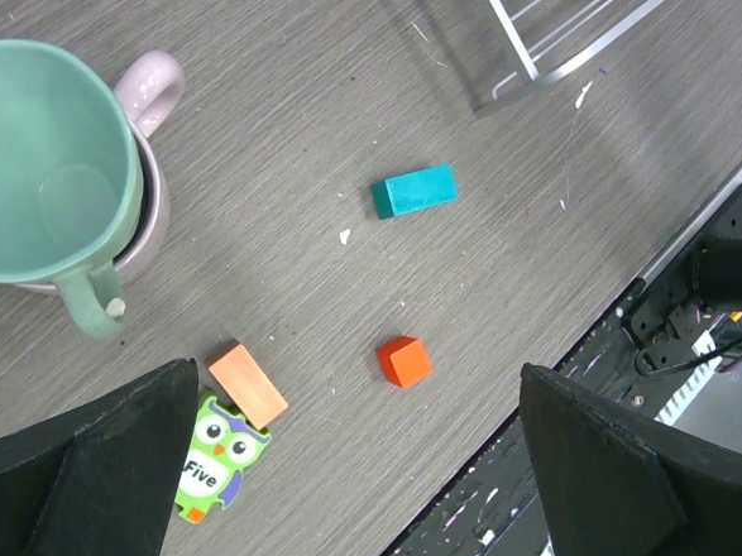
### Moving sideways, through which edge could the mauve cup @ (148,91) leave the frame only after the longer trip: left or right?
right

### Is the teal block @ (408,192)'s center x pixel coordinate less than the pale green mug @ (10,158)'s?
no

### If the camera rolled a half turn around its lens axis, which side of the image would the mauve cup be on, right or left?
right

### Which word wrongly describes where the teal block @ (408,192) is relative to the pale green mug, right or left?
left

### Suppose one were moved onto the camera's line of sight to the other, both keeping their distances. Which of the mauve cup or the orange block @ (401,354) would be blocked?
the orange block

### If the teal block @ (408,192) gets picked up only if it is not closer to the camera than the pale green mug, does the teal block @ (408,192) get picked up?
yes

